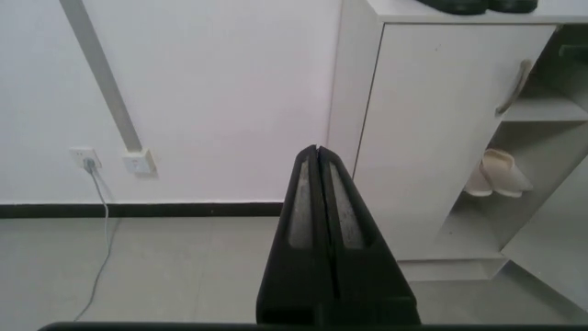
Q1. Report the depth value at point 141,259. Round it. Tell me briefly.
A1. Maybe 102 cm.

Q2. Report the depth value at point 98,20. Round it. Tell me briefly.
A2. Maybe 69 cm.

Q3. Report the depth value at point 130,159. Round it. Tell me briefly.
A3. Maybe 92 cm.

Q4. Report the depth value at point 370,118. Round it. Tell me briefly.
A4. Maybe 54 cm.

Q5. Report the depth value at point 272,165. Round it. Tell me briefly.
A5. Maybe 100 cm.

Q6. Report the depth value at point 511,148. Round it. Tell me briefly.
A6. Maybe 85 cm.

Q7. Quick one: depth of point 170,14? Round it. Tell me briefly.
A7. Its depth is about 69 cm.

